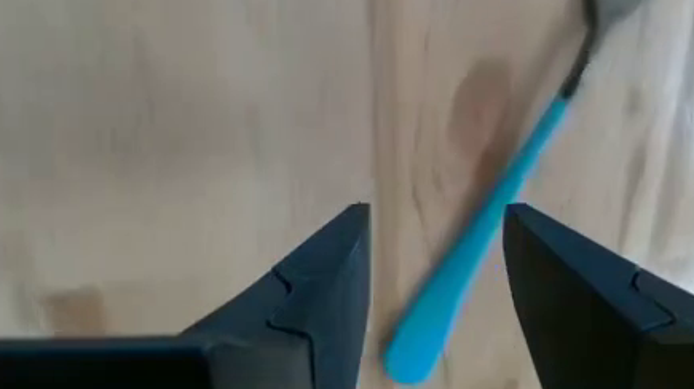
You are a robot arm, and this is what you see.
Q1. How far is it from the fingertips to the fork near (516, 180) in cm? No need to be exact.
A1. About 4 cm

